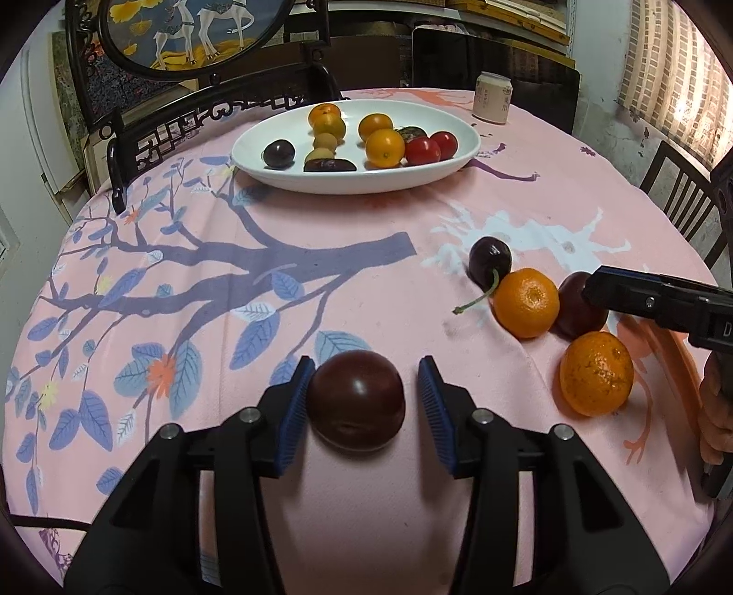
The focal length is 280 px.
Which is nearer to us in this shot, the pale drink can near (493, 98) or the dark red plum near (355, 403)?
dark red plum
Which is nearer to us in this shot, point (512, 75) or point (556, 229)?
point (556, 229)
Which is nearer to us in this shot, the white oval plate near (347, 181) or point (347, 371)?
point (347, 371)
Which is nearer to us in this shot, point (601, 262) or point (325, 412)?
point (325, 412)
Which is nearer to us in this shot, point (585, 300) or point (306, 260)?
point (585, 300)
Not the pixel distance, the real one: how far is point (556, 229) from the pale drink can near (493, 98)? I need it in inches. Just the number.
12.2
